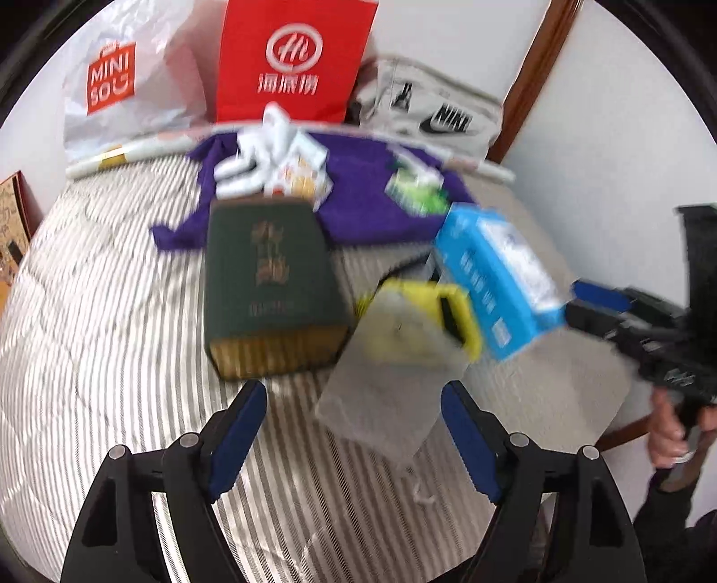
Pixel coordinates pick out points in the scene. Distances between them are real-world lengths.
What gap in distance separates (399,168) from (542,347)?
0.965ft

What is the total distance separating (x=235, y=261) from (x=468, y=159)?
0.518 m

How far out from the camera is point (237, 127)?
295 mm

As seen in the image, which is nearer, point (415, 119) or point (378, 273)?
point (378, 273)

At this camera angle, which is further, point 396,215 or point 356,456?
point 396,215

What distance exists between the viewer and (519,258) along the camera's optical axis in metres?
0.238

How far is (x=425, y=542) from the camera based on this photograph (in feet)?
0.445

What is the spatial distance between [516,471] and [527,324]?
0.172 meters

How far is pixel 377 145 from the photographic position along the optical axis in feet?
1.227

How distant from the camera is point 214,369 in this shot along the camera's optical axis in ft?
0.473

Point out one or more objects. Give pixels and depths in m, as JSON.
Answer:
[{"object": "plastic bag", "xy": [386, 404], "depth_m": 0.188}]

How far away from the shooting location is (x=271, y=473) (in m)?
0.143

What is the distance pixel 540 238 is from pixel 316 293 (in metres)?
0.512

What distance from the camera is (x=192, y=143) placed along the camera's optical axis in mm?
279

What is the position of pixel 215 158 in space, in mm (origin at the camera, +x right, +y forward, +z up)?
(-155, 245, 170)

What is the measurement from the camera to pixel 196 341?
175 millimetres

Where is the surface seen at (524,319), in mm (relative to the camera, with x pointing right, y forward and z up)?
(140, 197, -7)
